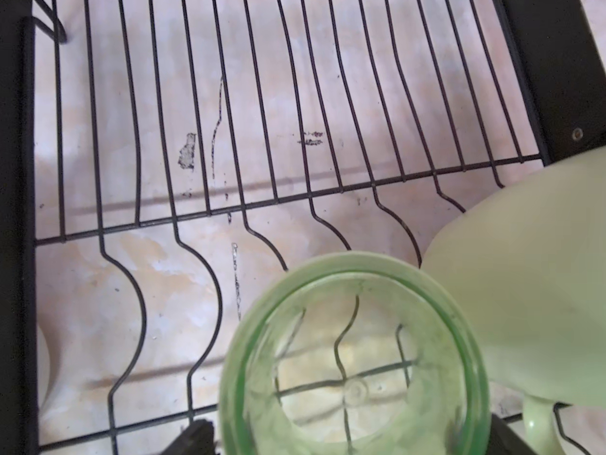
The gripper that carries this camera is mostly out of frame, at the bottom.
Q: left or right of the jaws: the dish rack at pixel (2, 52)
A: Left.
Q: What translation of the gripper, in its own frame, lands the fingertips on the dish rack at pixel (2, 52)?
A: Left by 0.164 m, then up by 0.101 m, then forward by 0.117 m.
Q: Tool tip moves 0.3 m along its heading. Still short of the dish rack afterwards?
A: No.
